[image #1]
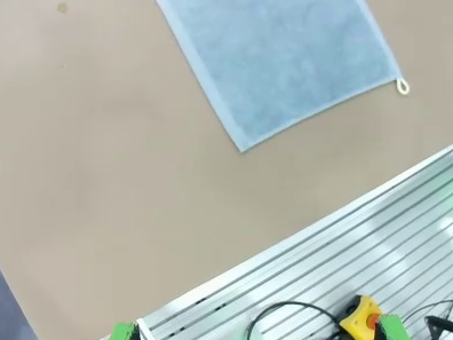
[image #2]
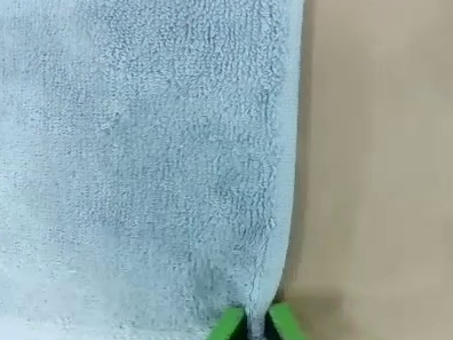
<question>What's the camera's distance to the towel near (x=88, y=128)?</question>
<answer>14 centimetres</answer>
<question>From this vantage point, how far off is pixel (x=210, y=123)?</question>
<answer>14 centimetres</answer>
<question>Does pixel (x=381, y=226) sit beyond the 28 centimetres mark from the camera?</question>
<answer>no</answer>
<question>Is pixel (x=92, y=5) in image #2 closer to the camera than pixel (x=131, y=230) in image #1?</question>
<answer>yes</answer>
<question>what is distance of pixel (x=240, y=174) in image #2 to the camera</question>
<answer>14 centimetres</answer>
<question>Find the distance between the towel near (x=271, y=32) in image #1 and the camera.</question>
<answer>67 centimetres</answer>
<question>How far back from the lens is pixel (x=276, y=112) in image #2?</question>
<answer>14 centimetres</answer>
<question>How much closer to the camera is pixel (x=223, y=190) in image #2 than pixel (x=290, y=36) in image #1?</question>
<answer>53 centimetres</answer>
